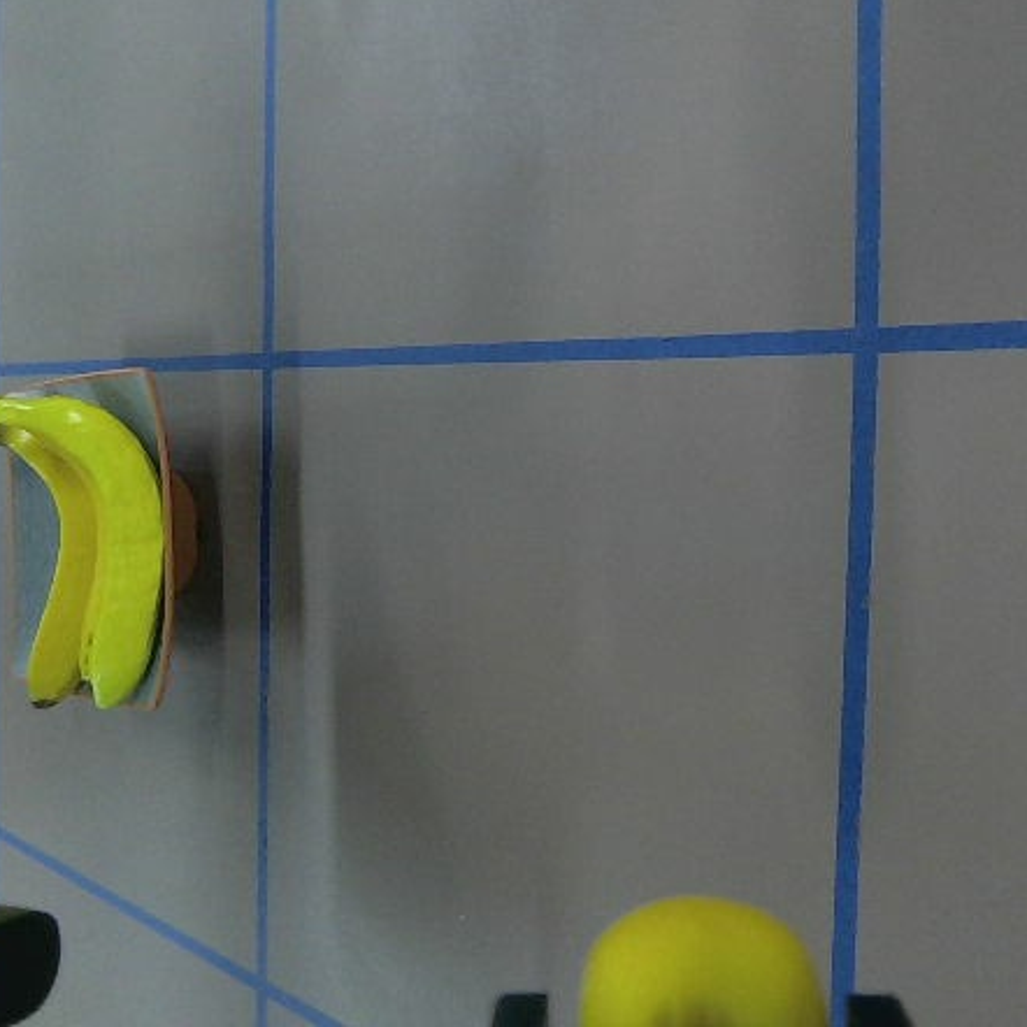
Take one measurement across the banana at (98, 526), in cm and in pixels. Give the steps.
True size ≈ 17.1 cm
Opposite edges: (46, 395), (150, 654)
Apparent size = √((150 − 46)² + (654 − 395)²) = 279 px
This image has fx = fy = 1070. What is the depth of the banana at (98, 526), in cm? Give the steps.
Depth = focal length × true size ÷ apparent size = 1070 × 17.1 ÷ 279 = 65.6 cm
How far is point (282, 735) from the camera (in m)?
0.670
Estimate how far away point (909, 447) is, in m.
0.409
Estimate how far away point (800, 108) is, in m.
0.434
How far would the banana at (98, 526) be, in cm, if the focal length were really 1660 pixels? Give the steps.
Depth = focal length × true size ÷ apparent size = 1660 × 17.1 ÷ 279 = 101.7 cm
